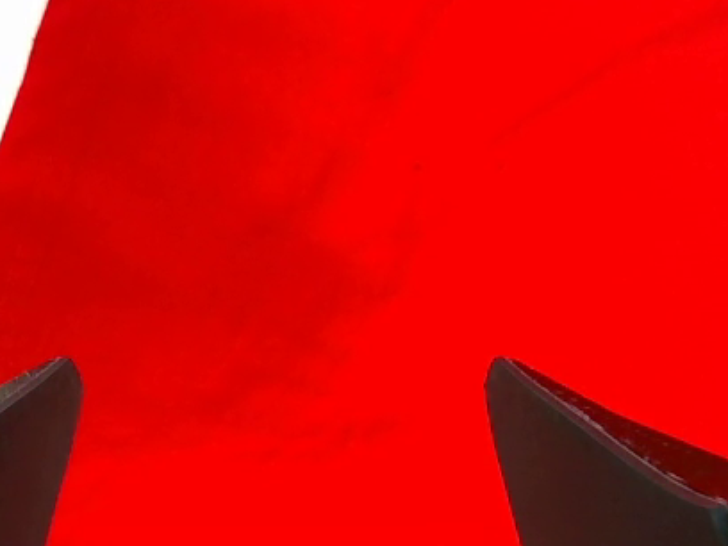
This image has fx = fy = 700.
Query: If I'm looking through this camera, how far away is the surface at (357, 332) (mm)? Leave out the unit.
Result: 219
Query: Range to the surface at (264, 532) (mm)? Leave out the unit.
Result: 219
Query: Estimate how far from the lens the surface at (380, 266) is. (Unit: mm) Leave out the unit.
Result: 218
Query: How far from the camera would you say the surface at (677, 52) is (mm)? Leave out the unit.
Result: 231
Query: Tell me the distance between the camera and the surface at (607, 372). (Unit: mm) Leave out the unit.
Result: 237
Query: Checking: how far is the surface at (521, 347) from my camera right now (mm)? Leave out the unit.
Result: 230
